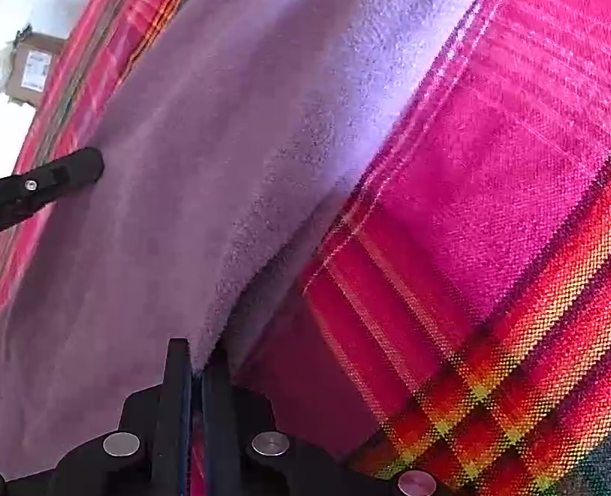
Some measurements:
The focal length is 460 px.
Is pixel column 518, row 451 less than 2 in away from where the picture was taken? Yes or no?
no
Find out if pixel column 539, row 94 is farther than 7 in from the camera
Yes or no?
no
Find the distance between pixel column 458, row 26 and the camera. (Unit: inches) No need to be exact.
roughly 4 in
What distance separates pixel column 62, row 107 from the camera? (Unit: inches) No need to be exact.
roughly 18 in
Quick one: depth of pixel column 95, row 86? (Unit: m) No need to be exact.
roughly 0.36 m
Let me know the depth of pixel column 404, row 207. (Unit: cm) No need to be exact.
roughly 10 cm
